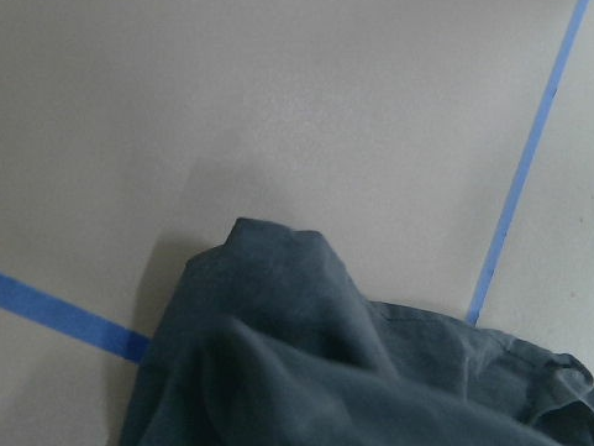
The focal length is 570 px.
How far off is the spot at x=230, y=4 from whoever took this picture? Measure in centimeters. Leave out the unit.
23.3
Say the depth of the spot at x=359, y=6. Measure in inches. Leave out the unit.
10.7
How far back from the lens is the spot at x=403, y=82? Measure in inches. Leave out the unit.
11.3
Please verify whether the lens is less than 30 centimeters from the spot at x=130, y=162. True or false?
true
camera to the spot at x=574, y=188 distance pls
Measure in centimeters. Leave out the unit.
37.4
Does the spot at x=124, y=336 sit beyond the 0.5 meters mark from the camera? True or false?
false
